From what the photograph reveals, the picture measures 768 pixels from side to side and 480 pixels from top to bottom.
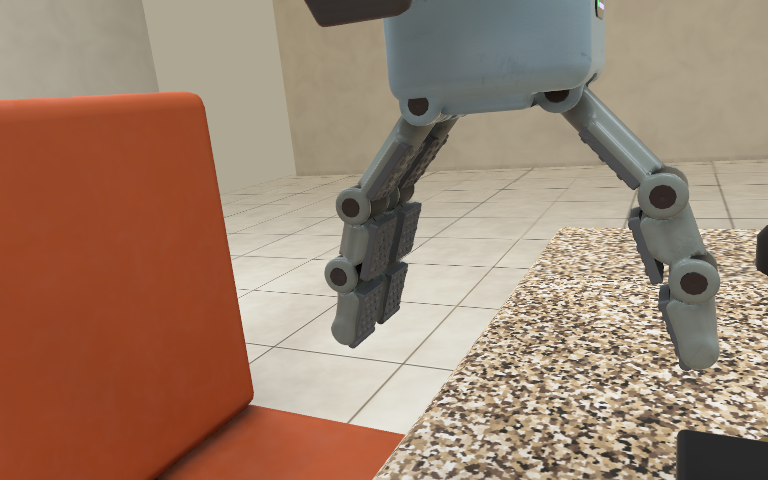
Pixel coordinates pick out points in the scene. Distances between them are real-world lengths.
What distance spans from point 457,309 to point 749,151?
4.694m

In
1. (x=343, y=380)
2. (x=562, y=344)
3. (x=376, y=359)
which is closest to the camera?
(x=562, y=344)

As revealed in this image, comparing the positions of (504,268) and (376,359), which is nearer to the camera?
(376,359)

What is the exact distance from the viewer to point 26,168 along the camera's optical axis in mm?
587

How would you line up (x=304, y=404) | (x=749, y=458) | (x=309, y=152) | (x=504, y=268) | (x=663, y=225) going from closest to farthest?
(x=663, y=225) < (x=749, y=458) < (x=304, y=404) < (x=504, y=268) < (x=309, y=152)

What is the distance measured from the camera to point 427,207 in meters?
4.989

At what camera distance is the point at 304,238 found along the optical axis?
429.9cm

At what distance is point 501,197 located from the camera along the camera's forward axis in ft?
16.707

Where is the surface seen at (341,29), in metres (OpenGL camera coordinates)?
(-0.546, 2.707, -7.313)

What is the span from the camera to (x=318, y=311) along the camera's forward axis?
108.15 inches

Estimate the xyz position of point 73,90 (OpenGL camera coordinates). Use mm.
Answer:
(-2705, 1303, -4955)

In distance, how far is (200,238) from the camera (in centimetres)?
80.4

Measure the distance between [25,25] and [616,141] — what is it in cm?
556.6

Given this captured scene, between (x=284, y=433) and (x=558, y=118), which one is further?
(x=558, y=118)

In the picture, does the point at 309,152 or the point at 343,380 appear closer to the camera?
the point at 343,380

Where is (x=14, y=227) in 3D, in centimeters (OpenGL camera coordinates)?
(-37.5, 1.3, -57.8)

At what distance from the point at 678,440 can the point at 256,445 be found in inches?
26.19

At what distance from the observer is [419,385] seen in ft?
6.393

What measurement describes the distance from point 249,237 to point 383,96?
347.8 centimetres

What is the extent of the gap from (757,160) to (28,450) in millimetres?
6537

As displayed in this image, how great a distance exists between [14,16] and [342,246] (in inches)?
215.14

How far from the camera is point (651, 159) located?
7.28 inches

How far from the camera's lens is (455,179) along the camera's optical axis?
21.009 ft
